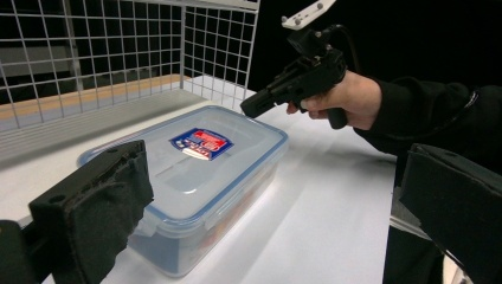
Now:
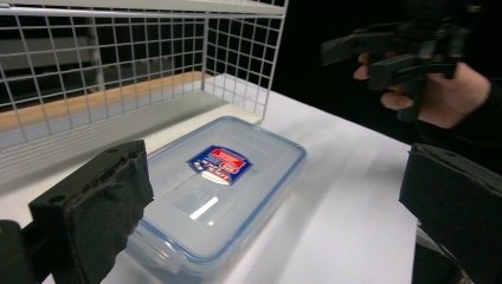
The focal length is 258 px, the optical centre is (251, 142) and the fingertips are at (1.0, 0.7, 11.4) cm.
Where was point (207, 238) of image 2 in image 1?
[185, 203]
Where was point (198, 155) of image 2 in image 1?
[180, 135]
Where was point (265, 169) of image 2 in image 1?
[246, 149]
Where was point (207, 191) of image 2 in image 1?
[187, 164]
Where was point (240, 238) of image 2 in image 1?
[217, 205]
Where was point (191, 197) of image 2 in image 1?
[171, 169]
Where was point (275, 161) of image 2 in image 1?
[256, 142]
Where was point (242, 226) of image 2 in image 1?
[219, 195]
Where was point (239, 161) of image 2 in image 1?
[221, 141]
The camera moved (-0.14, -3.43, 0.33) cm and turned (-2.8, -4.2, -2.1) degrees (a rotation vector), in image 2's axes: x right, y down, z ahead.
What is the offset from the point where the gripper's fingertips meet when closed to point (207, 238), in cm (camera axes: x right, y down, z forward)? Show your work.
In image 1: (185, 203)
Lens distortion: small
Without the rotation = (185, 203) rotated by (2.8, 4.2, 2.1) degrees = (203, 187)
Shift in y = 187 − 238 = -51 px
Pixels from centre = 187 − 142 = 45 px
Depth = (focal length × move down − pixels from centre × move ahead) / shift = (258 × (-3.43) − 45 × 0.33) / (-51) = (-884.94 − 14.85) / (-51) = -899.79 / (-51) = 17.6 cm
Right of the camera = (x − centre x) × depth / focal length = (207 − 251) × 17.6 / 258 = -3.0 cm
Down from the camera = (y − centre y) × depth / focal length = (238 − 142) × 17.6 / 258 = 6.5 cm
Offset = (right, down, depth) − fingertips = (-3.0, 6.5, 17.6) − (1.0, 0.7, 11.4) = (-4.0, 5.8, 6.2) cm
If I closed now, would that point be between the fingertips? no
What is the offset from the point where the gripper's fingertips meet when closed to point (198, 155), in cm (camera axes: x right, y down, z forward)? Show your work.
In image 1: (180, 135)
Lens distortion: small
Without the rotation = (180, 135) rotated by (2.8, 4.2, 2.1) degrees = (200, 120)
Shift in y = 120 − 155 = -35 px
Pixels from centre = 120 − 142 = -22 px
Depth = (focal length × move down − pixels from centre × move ahead) / shift = (258 × (-3.43) − (-22) × 0.33) / (-35) = (-884.94 − (-7.26)) / (-35) = -877.68 / (-35) = 25.1 cm
Right of the camera = (x − centre x) × depth / focal length = (198 − 251) × 25.1 / 258 = -5.2 cm
Down from the camera = (y − centre y) × depth / focal length = (155 − 142) × 25.1 / 258 = 1.3 cm
Offset = (right, down, depth) − fingertips = (-5.2, 1.3, 25.1) − (1.0, 0.7, 11.4) = (-6.2, 0.6, 13.7) cm
If I closed now, would that point be between the fingertips? no
